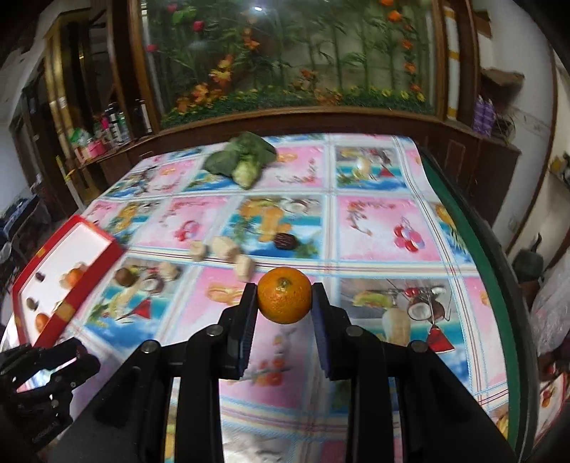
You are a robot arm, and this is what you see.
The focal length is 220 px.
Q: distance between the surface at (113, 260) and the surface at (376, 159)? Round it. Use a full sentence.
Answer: A straight line from the surface at (113, 260) to the surface at (376, 159) would be 46 centimeters long.
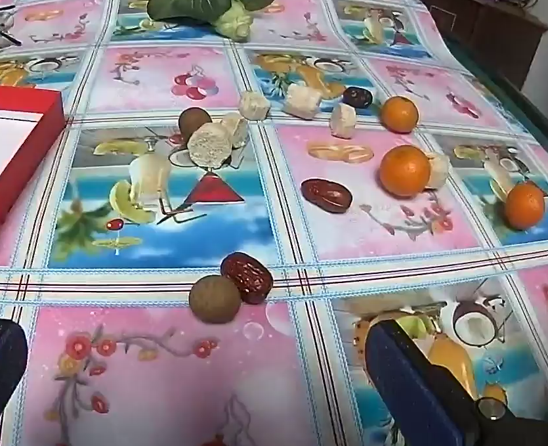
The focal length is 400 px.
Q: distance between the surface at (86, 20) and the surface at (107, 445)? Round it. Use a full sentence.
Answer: A straight line from the surface at (86, 20) to the surface at (107, 445) would be 45 centimeters long.
